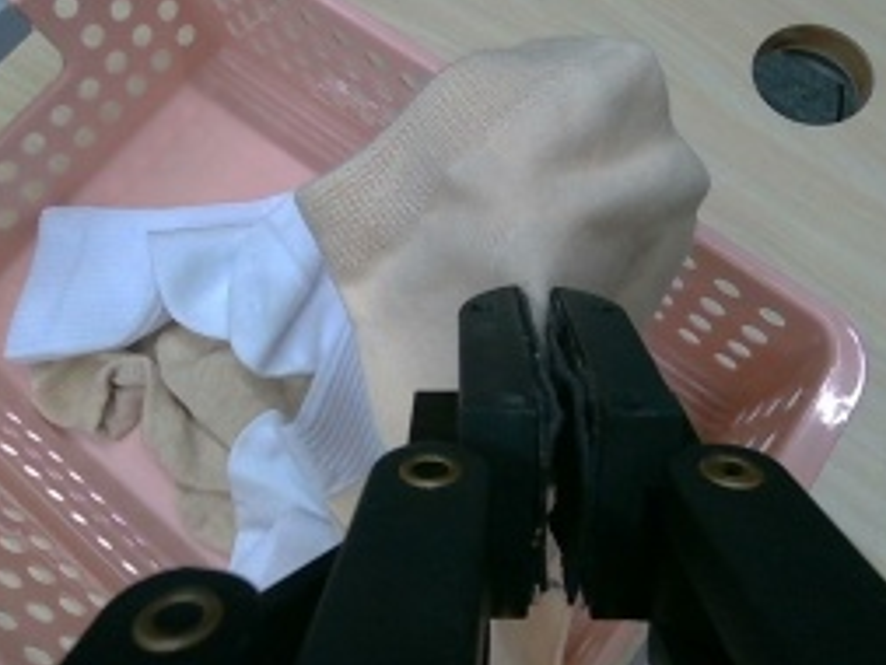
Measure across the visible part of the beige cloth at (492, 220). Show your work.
True size ≈ 7.1 cm
Edge pixels: (344, 296), (672, 130)
Size in the image = √((672 - 344)² + (296 - 130)²) = 368 px
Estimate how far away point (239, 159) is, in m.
0.325
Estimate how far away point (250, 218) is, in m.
0.292
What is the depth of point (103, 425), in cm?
28.5
